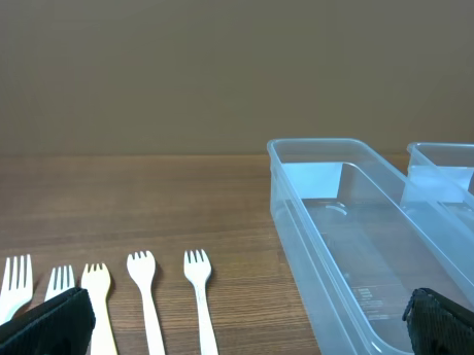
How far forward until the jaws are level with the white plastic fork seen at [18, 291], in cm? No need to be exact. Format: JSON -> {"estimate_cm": 17}
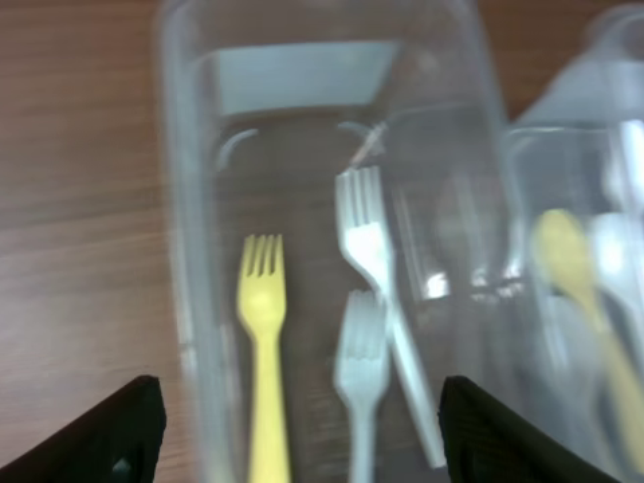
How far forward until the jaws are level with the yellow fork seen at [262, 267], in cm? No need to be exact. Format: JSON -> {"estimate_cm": 14}
